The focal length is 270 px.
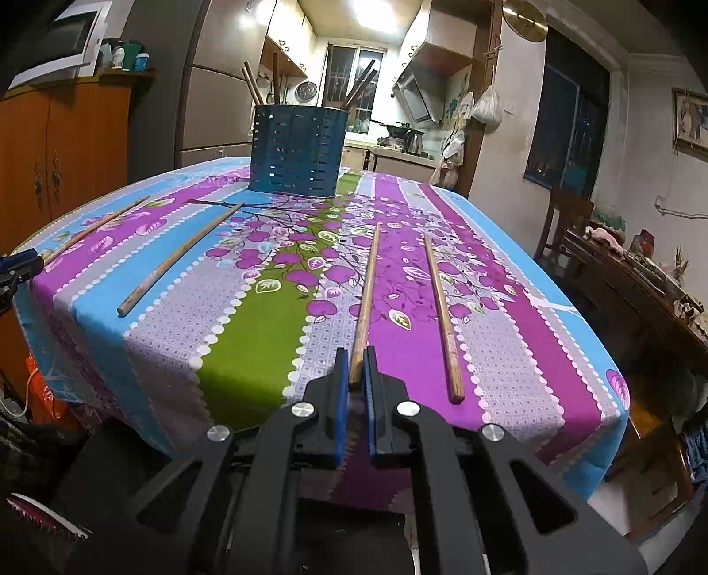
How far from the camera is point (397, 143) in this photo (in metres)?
2.020

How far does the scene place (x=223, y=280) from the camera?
0.577ft

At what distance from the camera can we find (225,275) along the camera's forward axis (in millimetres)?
182

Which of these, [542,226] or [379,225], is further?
[542,226]

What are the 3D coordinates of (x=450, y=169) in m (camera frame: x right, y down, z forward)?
(0.576, -0.755, 1.466)

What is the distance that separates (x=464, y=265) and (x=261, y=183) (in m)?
0.322

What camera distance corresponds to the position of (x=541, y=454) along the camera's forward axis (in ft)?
0.388

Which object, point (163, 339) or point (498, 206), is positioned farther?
point (498, 206)

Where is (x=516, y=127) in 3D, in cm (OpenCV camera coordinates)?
(98.5, -101.3, 121.8)

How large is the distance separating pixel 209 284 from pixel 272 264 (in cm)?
5.4

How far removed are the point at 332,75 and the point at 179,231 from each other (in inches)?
149.20

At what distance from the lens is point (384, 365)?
138 mm

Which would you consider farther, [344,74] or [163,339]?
[344,74]

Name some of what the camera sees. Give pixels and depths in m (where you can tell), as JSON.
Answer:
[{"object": "cluttered side table", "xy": [642, 274]}, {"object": "blue slotted utensil holder", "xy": [296, 151], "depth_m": 0.353}, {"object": "wooden chair", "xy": [570, 221], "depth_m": 1.447}, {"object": "loose chopstick", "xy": [442, 309], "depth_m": 0.184}]

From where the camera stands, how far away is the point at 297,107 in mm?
315

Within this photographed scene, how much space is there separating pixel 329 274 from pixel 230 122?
1.257 meters

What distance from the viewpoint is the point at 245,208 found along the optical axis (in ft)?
1.027

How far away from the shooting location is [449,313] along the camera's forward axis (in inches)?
7.45
